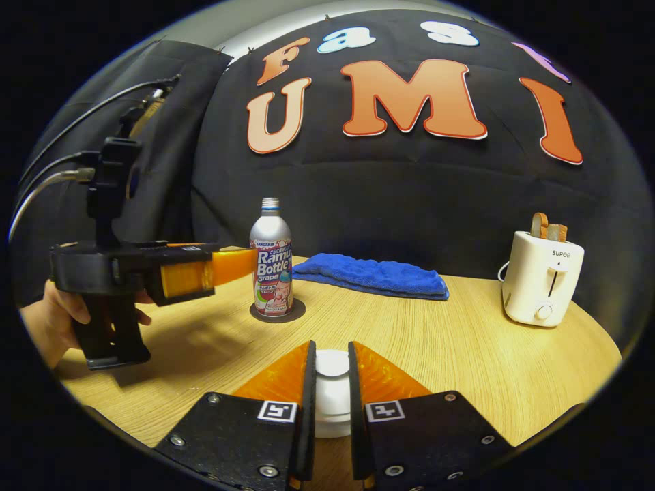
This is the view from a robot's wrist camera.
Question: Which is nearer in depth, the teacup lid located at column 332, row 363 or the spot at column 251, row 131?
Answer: the teacup lid located at column 332, row 363

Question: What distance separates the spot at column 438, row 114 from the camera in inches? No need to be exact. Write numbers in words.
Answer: fifteen inches

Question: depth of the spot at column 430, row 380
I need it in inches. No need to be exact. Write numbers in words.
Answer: seven inches

